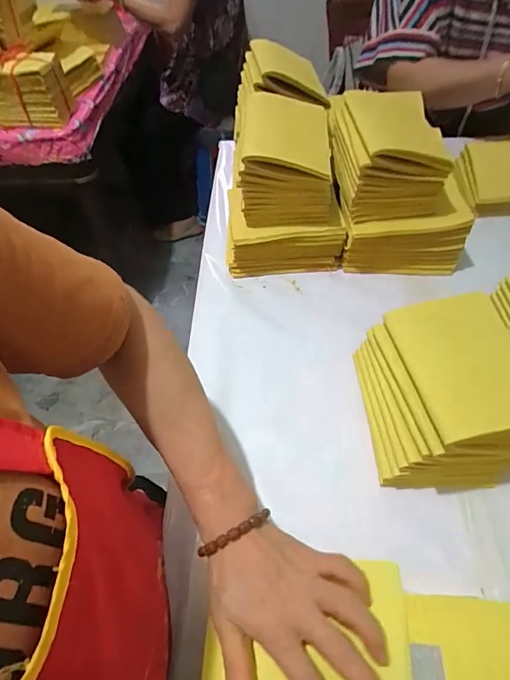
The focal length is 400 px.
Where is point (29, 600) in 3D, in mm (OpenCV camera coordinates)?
(-87, 100, 156)

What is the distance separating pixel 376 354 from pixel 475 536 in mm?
200

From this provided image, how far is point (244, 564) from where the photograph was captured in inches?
11.35

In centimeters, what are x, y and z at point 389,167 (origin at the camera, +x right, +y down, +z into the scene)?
(16.5, -21.3, 49.6)

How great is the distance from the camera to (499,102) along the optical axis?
0.92 metres

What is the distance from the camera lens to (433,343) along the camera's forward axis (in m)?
0.41

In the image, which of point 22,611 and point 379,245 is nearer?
point 22,611

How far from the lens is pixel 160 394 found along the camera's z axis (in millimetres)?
310

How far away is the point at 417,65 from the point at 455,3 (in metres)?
0.14

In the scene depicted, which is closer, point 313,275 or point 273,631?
point 273,631

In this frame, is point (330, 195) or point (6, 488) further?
point (330, 195)

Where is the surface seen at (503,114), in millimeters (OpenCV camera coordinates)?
(585, -532, 949)

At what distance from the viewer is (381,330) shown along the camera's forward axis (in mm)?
448

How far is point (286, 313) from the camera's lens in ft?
1.86

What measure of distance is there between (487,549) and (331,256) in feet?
1.31

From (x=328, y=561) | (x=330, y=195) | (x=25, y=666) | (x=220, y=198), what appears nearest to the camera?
(x=25, y=666)

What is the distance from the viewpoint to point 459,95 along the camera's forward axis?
77.0 centimetres

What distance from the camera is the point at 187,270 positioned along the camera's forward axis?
1.95 meters

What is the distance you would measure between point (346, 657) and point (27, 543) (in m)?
0.22

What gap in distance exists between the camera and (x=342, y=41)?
117.9 cm

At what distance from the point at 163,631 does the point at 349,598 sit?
132mm

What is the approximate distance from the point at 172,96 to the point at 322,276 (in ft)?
4.30

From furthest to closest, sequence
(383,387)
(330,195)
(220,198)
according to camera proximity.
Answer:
(220,198)
(330,195)
(383,387)
